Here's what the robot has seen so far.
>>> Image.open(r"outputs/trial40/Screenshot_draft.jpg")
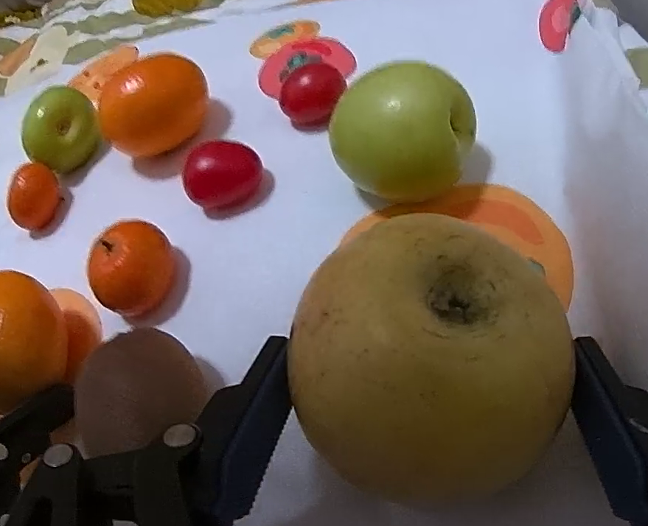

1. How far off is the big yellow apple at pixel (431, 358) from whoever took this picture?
78 mm.
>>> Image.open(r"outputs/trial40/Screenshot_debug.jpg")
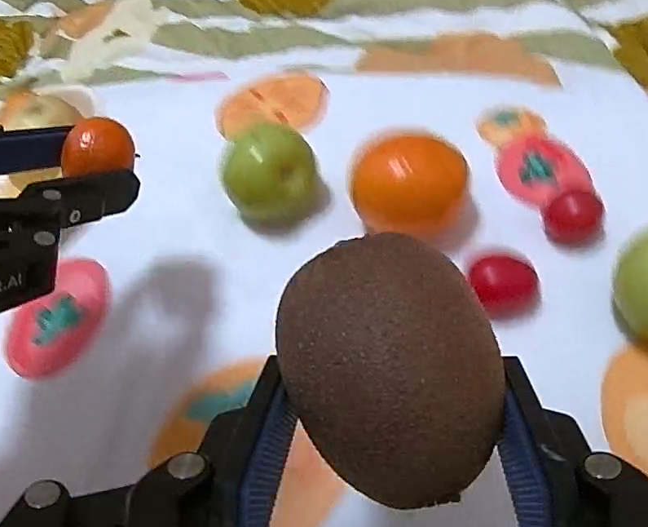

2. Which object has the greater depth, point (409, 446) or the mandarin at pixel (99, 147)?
The mandarin at pixel (99, 147).
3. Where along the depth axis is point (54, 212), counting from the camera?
146 mm.
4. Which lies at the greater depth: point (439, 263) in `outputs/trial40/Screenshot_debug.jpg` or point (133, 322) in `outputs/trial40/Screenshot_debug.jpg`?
Point (133, 322) in `outputs/trial40/Screenshot_debug.jpg`.
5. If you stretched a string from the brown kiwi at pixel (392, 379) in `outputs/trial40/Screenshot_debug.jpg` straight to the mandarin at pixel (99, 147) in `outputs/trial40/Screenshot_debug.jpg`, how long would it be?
159 mm.
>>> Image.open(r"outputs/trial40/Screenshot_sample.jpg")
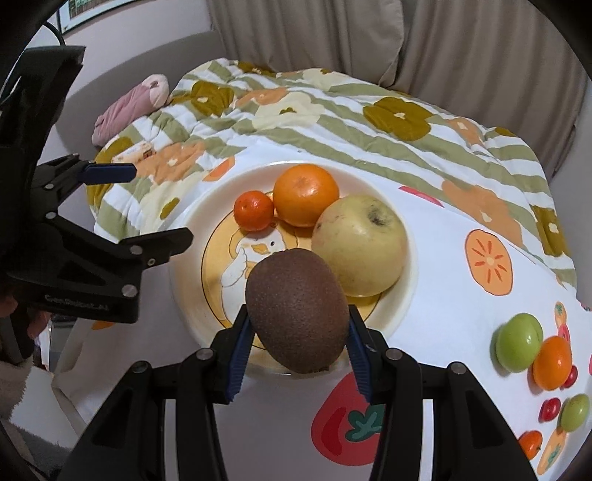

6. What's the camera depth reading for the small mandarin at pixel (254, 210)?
186 mm.
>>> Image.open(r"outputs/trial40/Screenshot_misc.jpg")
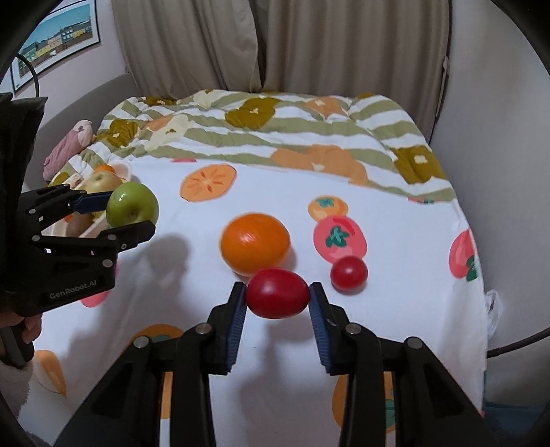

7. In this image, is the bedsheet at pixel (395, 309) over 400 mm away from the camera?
No.
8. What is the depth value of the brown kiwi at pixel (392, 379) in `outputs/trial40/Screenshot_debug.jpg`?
92 mm.
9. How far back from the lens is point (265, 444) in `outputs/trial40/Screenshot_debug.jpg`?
89 mm.
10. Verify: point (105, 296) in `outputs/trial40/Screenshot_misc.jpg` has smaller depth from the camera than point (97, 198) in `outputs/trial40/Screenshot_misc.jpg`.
No.
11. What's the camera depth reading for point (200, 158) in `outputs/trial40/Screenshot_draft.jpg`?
189 mm.
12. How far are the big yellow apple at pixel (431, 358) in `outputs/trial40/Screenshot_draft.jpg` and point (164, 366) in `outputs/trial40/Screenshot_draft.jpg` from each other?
89 mm.
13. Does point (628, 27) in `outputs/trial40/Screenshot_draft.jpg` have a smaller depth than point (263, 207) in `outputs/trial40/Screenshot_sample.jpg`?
No.
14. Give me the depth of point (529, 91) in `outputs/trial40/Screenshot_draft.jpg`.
198 mm.
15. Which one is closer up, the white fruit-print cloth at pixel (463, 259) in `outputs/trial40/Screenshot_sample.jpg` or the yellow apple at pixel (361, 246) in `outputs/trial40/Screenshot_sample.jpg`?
The yellow apple.
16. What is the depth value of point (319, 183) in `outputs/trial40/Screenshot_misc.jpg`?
272 mm.
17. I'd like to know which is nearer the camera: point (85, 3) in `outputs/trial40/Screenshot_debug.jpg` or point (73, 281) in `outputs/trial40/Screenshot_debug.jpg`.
Point (73, 281) in `outputs/trial40/Screenshot_debug.jpg`.
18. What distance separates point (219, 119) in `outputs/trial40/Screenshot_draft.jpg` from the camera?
239 mm.
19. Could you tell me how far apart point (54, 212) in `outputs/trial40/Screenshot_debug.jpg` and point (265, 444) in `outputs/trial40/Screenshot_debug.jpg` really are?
108 mm.
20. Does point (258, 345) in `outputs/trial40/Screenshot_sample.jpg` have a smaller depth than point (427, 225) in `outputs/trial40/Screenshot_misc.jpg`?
Yes.
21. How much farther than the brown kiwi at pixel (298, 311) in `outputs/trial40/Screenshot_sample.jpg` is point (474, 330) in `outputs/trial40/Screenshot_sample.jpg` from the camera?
58 mm.
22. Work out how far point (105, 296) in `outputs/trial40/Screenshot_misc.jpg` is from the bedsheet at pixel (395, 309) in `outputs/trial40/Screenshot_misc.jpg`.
315 mm.
